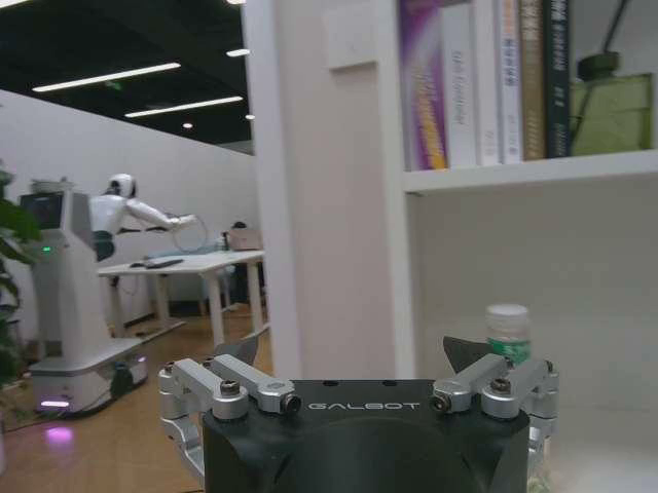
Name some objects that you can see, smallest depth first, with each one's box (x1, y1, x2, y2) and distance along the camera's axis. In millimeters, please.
1. black book: [544, 0, 571, 158]; 386 mm
2. brown book: [519, 0, 546, 160]; 391 mm
3. white book: [496, 0, 522, 164]; 398 mm
4. bottle with white cap: [486, 304, 531, 364]; 399 mm
5. white book: [472, 0, 501, 166]; 403 mm
6. white book: [441, 0, 478, 168]; 413 mm
7. purple book: [399, 0, 447, 170]; 431 mm
8. white humanoid robot: [21, 175, 195, 413]; 2183 mm
9. white table: [98, 251, 264, 345]; 2942 mm

